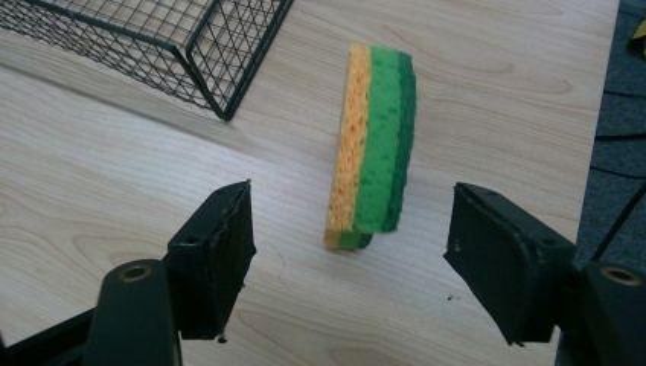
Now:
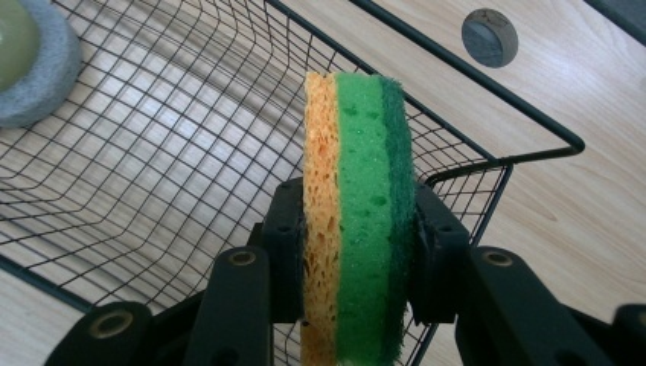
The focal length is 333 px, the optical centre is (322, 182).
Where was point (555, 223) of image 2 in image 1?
out of view
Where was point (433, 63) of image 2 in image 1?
out of view
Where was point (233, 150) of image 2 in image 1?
out of view
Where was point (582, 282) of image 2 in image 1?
[476, 24]
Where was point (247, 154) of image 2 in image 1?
out of view
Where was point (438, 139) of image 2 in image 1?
out of view
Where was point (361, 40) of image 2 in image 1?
out of view
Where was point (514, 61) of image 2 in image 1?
out of view
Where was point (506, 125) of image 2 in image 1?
out of view
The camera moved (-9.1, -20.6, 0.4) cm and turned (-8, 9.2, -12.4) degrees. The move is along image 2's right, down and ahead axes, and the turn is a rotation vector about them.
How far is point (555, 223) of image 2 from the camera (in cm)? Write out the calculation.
In image 1: out of view, so can't triangulate
Depth by eye ≈ 24.8 cm
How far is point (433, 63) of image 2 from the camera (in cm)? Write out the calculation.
In image 1: out of view, so can't triangulate
Depth by eye ≈ 24.6 cm
